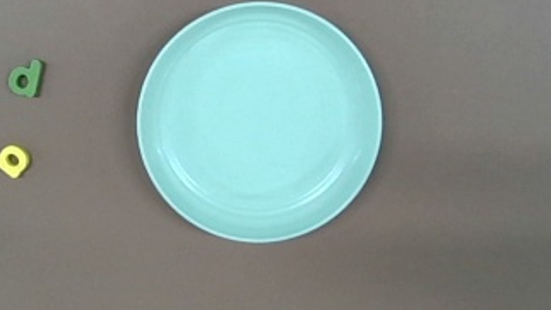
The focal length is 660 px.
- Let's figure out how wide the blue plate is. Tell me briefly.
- Approximately 7.8 inches.
